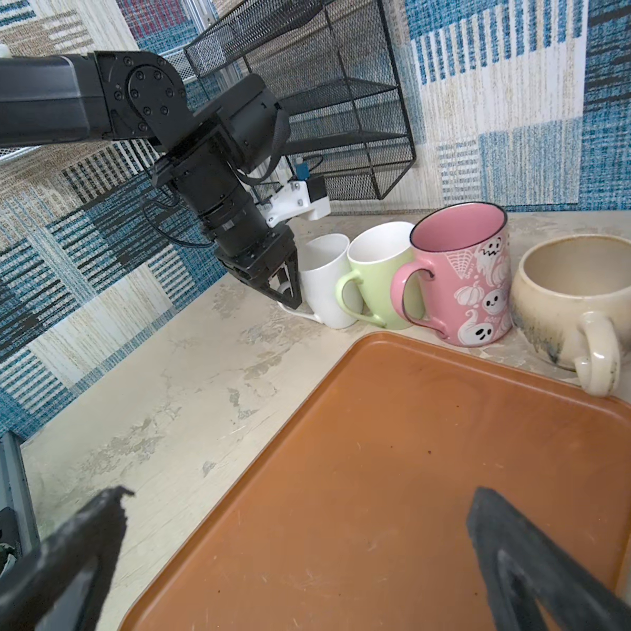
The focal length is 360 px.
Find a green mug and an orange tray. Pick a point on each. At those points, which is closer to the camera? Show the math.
Green mug: pixel (383, 242), depth: about 43.9 cm
Orange tray: pixel (333, 542), depth: about 28.3 cm
Comparison: 28.3 < 43.9
Closer: orange tray
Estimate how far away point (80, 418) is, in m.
0.578
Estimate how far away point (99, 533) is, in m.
0.084
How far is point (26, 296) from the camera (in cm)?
62.7
